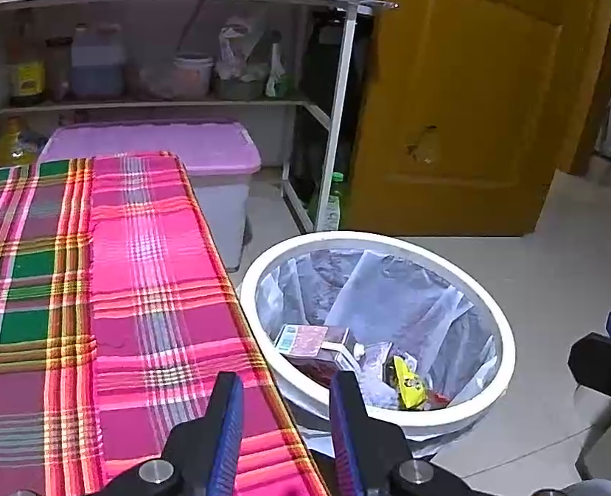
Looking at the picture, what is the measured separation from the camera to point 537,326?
46.68 inches

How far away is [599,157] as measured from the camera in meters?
2.573

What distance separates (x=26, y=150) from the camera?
1152mm

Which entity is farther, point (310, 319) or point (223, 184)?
point (223, 184)

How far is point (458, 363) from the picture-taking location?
432 millimetres

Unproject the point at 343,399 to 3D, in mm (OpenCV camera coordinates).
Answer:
(9, 37, 105)

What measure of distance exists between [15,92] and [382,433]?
136.9 cm

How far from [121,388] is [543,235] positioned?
5.977ft

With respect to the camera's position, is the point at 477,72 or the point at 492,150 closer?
the point at 477,72

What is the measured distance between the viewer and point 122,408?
0.225 metres

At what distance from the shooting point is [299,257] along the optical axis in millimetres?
451

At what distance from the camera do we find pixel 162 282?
12.84 inches

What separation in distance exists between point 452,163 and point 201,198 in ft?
2.661

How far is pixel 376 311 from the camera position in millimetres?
495

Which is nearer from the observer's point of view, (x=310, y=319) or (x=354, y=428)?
(x=354, y=428)

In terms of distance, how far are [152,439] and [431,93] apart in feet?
4.093

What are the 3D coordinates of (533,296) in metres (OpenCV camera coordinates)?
(0.726, 0.150, 1.308)

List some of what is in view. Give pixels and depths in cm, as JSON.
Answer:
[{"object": "yellow wrapper", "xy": [407, 381], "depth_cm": 39.9}, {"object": "small carton", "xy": [314, 340], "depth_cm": 40.3}, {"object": "white round trash bin", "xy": [486, 310], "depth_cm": 40.8}, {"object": "wooden door", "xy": [478, 10], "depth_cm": 111.8}, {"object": "pink-lidded storage box", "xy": [216, 151], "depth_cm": 106.5}]
